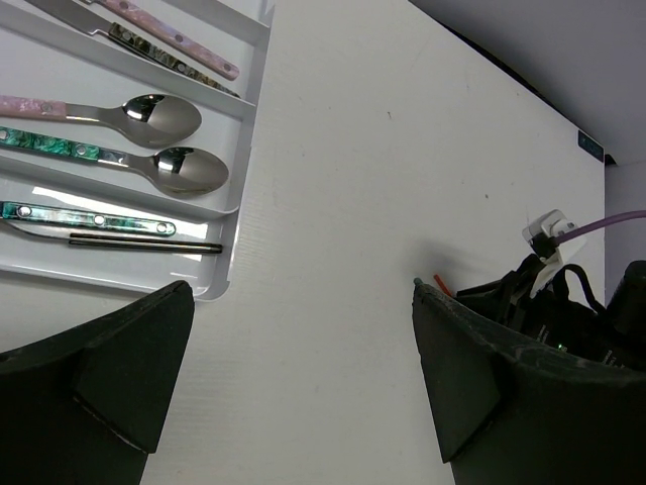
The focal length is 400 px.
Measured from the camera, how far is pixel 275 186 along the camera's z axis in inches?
15.42

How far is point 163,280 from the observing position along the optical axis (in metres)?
0.325

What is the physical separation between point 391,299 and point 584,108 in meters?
0.565

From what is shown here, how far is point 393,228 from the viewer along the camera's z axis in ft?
1.551

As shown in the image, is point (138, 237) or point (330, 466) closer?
point (138, 237)

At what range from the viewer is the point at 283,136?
1.313ft

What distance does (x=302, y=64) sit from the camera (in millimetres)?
419

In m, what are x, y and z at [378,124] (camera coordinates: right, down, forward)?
(0.075, -0.145, 0.472)

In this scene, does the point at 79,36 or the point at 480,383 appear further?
the point at 79,36

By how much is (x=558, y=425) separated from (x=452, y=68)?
591 millimetres

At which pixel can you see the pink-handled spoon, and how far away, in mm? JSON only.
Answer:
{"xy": [132, 110], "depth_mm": 308}

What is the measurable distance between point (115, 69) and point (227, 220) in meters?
0.150

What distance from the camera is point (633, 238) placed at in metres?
0.800

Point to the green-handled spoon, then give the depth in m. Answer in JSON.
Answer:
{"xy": [163, 167], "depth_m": 0.316}

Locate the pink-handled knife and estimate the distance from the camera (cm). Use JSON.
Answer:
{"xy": [173, 38], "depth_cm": 33.8}

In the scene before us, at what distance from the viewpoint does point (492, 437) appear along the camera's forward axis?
8.2cm

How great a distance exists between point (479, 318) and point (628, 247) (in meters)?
0.909

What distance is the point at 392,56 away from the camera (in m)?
0.493

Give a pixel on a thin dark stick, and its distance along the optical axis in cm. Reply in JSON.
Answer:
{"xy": [142, 244], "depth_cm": 31.3}

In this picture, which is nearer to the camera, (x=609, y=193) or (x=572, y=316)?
(x=572, y=316)

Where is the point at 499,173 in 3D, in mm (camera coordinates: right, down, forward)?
(279, -111, 598)

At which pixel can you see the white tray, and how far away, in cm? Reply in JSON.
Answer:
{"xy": [243, 193], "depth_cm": 33.1}

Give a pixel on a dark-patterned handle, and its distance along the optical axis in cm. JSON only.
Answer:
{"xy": [167, 61], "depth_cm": 33.3}
